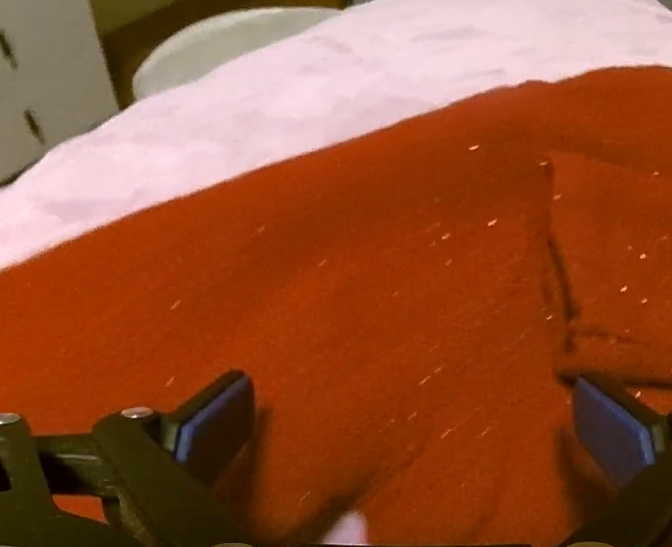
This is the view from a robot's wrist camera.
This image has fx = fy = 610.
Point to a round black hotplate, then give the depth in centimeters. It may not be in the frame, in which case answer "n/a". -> n/a
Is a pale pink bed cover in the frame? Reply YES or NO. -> YES
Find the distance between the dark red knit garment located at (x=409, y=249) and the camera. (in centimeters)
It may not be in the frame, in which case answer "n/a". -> 22.0
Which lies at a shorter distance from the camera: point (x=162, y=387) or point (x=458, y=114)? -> point (x=162, y=387)
